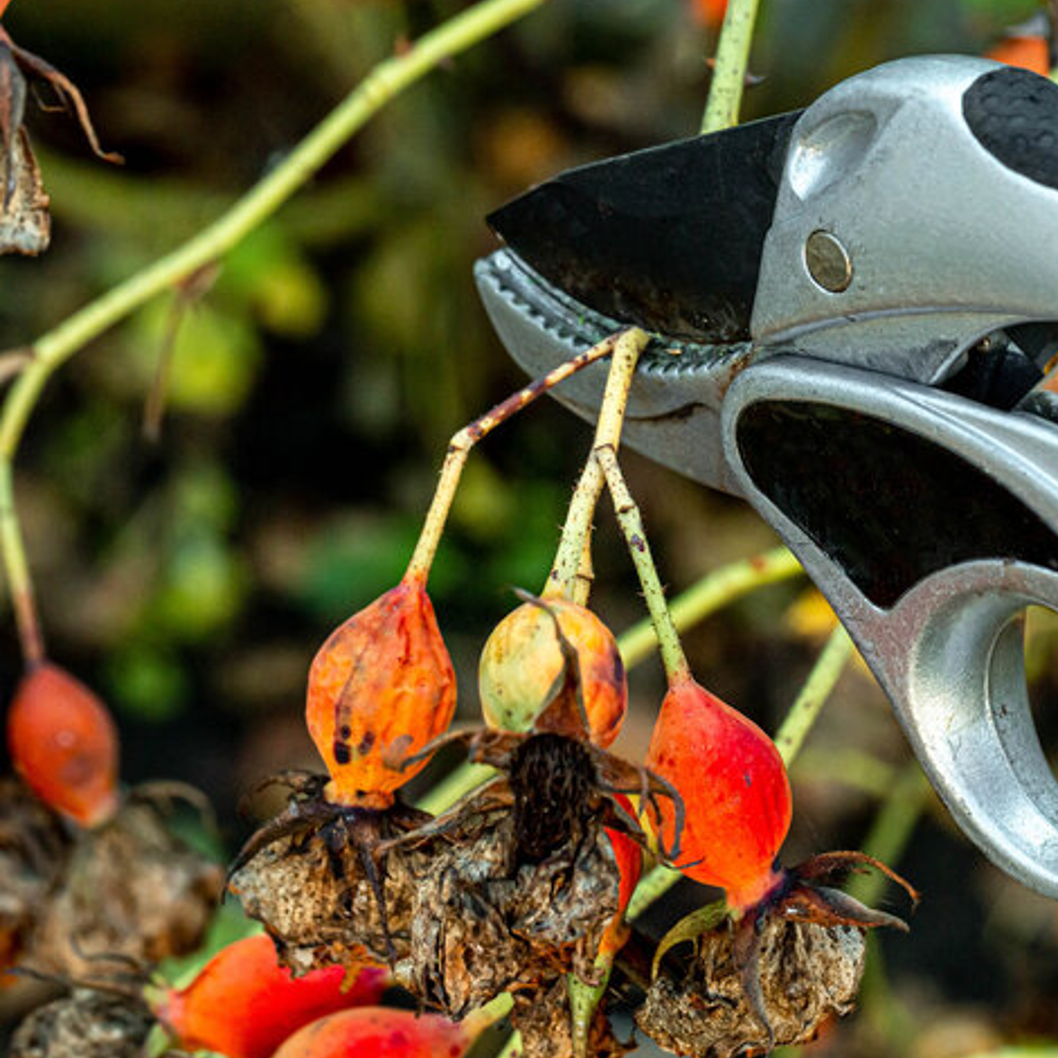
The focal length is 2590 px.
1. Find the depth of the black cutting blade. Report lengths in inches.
12.0 inches
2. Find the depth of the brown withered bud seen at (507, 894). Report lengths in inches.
10.6 inches
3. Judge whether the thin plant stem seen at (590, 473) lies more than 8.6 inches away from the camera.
yes
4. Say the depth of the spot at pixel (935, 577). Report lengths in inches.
11.7 inches
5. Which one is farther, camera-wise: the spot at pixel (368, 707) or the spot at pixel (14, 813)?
the spot at pixel (14, 813)
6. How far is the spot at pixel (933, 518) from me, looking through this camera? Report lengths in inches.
11.6 inches
